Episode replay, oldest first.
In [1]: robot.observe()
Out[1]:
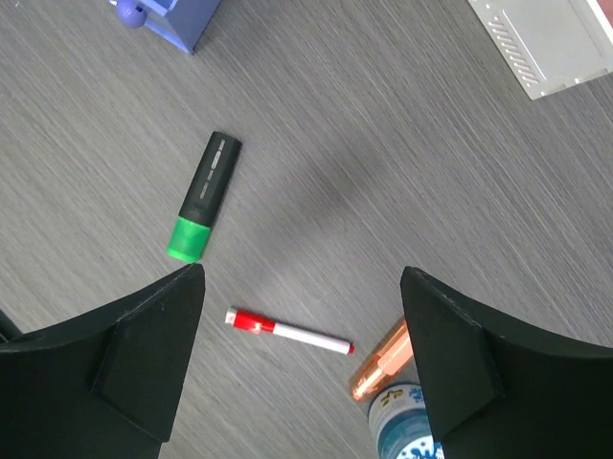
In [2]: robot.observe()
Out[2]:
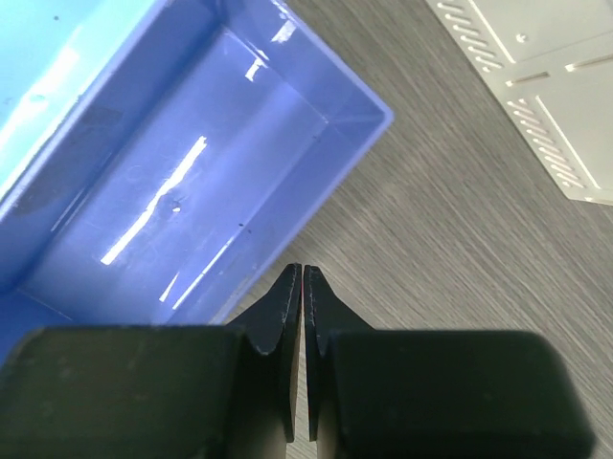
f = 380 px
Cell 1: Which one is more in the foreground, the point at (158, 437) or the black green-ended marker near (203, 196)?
the point at (158, 437)
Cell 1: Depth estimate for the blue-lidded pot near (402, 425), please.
0.279 metres
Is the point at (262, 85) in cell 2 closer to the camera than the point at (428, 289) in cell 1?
no
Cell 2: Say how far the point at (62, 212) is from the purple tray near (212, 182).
0.069 metres
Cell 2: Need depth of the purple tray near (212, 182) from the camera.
0.183 metres
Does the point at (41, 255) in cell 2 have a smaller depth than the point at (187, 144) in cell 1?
yes
